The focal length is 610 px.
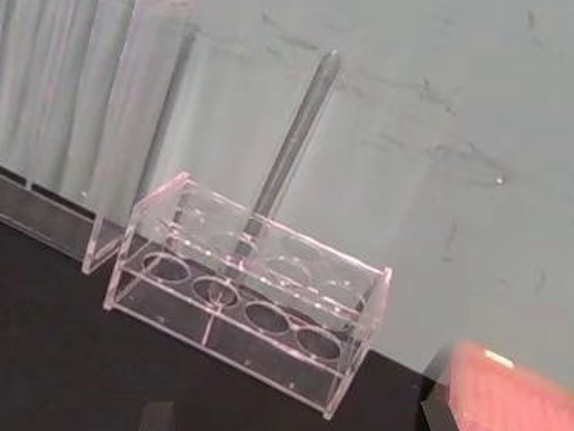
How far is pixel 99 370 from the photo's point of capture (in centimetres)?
32.6

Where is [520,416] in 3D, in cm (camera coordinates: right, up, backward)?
(13.4, -11.5, -34.8)

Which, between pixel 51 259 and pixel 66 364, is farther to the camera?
pixel 51 259

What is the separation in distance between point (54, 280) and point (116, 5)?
0.611 feet

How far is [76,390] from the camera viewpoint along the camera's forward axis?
30.7cm

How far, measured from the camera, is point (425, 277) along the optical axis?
419mm

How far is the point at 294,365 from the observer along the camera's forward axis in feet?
1.277

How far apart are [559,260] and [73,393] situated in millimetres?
303

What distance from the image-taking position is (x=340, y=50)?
383mm

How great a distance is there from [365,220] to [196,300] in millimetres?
127

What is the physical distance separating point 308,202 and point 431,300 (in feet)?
0.359

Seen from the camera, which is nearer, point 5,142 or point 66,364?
point 66,364

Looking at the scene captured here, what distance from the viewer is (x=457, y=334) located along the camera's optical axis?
16.77 inches

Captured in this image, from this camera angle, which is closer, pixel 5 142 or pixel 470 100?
pixel 470 100

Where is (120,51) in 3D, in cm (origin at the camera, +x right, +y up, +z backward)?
(-11.5, 11.3, -41.7)

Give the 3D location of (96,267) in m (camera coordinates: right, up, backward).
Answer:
(-0.128, -0.035, -0.403)

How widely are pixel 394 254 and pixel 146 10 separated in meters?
0.224

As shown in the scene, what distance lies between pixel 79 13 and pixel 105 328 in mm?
217

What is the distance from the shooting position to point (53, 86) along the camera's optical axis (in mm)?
440

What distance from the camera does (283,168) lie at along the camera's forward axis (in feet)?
1.373

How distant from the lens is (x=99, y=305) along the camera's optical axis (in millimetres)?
372
